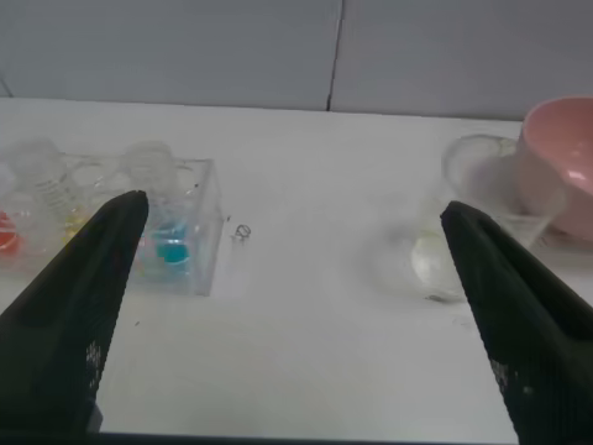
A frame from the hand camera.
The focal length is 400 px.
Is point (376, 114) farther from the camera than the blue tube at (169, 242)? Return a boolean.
true
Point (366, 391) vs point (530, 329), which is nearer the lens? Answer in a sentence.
It looks like point (530, 329) is nearer.
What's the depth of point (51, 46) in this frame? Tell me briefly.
Roughly 43 centimetres.
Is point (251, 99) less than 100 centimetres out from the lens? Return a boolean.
true
